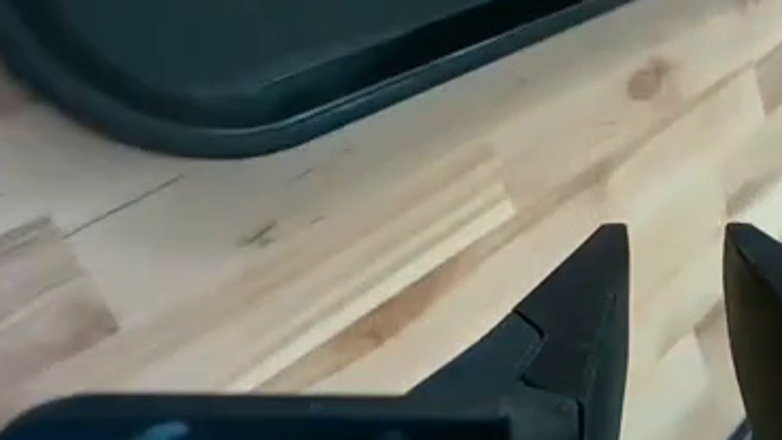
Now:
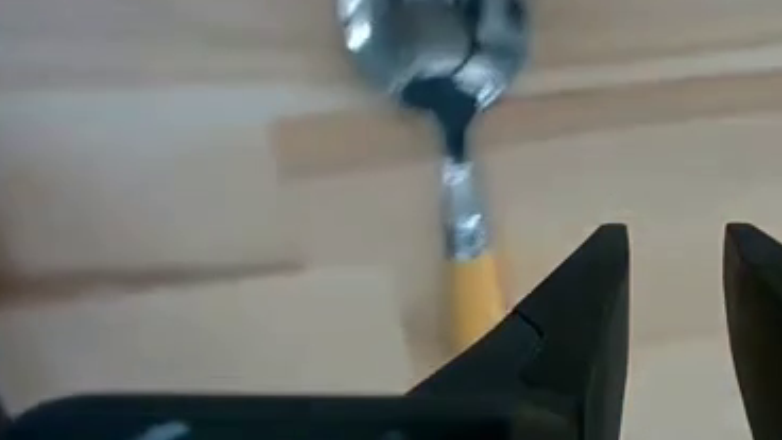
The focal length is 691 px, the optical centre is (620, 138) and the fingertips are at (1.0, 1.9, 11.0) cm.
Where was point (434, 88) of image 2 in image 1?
out of view
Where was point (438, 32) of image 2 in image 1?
out of view
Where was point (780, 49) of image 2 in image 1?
[277, 356]
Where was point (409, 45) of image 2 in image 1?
out of view
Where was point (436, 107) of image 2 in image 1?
out of view
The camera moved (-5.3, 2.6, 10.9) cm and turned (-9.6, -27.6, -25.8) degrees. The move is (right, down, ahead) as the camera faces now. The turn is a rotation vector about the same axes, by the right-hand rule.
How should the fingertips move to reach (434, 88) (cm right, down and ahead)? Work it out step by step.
Same point in image 1: out of view, so can't triangulate
Depth by eye ≈ 16.6 cm
Right of the camera = (x − centre x) × depth ÷ focal length = (434 − 620) × 16.6 ÷ 691 = -4.5 cm
Down from the camera = (y − centre y) × depth ÷ focal length = (88 − 138) × 16.6 ÷ 691 = -1.2 cm
From the fingertips = (right, down, depth) − fingertips = (-4.5, -1.2, 16.6) − (1.0, 1.9, 11.0) = (-5.5, -3.1, 5.6) cm
Between the fingers? no
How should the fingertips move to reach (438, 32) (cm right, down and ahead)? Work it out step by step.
Same point in image 1: out of view, so can't triangulate
Depth by eye ≈ 15.8 cm
Right of the camera = (x − centre x) × depth ÷ focal length = (438 − 620) × 15.8 ÷ 691 = -4.2 cm
Down from the camera = (y − centre y) × depth ÷ focal length = (32 − 138) × 15.8 ÷ 691 = -2.4 cm
From the fingertips = (right, down, depth) − fingertips = (-4.2, -2.4, 15.8) − (1.0, 1.9, 11.0) = (-5.2, -4.3, 4.8) cm
Between the fingers? no
